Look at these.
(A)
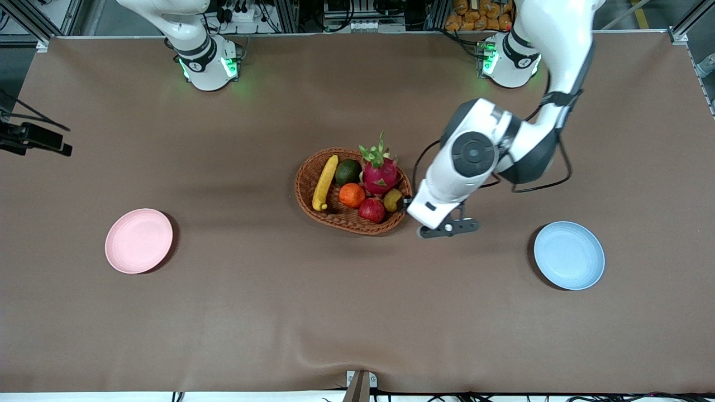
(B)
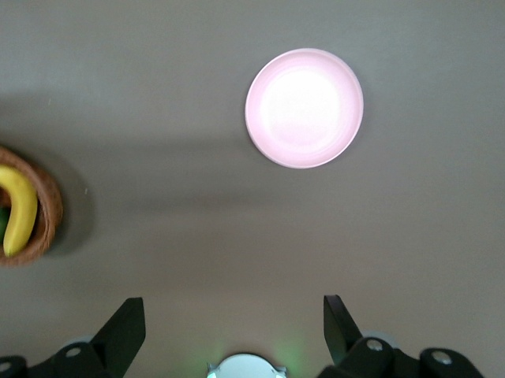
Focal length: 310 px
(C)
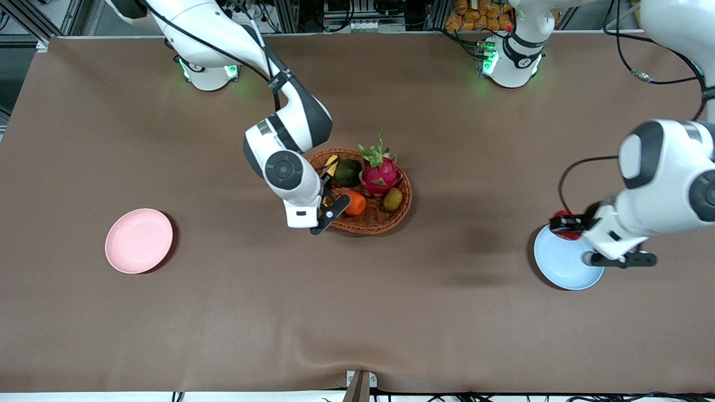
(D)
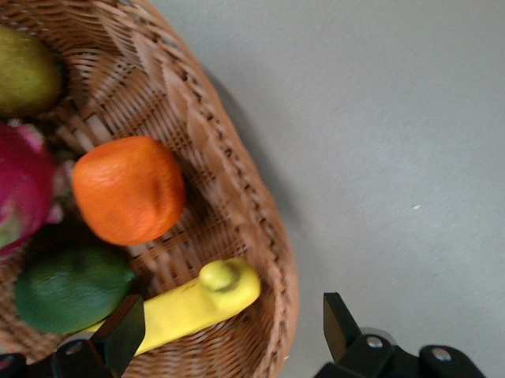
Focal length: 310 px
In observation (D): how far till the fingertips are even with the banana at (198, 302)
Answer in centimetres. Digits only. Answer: 4.8
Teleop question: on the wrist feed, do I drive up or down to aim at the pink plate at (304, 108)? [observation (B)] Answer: up
